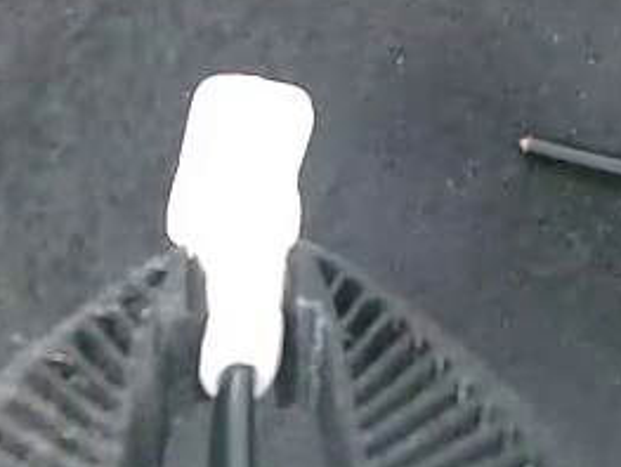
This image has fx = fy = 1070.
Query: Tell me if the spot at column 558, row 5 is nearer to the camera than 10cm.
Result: no
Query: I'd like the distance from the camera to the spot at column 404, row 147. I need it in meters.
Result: The spot at column 404, row 147 sits about 0.181m away.
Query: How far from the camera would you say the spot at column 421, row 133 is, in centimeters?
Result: It's roughly 18.1cm from the lens.
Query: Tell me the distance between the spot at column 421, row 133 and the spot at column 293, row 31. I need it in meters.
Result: About 0.028m, straight-line.
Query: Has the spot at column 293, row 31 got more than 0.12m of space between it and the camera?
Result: yes
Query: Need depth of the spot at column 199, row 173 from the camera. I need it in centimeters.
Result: It's roughly 13.9cm from the lens.
